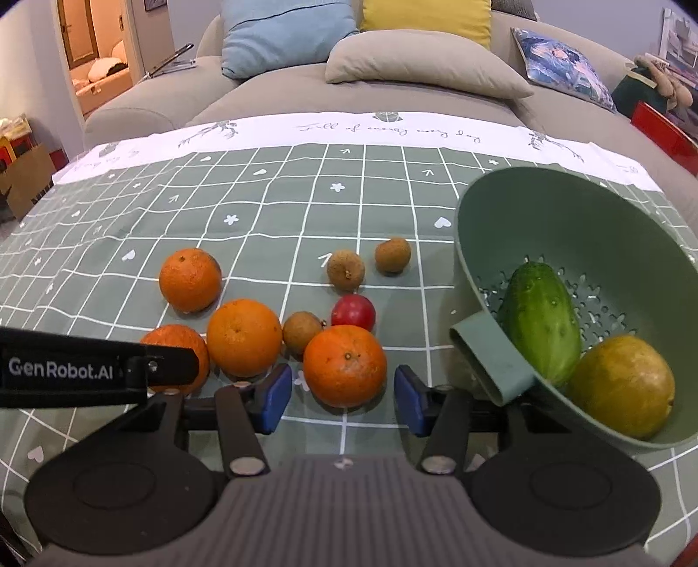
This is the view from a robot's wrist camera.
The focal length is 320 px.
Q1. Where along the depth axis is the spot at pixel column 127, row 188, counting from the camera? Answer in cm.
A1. 36.4 centimeters

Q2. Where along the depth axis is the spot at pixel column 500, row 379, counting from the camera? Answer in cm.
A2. 9.1 centimeters

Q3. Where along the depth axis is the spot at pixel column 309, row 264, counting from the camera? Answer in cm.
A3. 24.5 centimeters

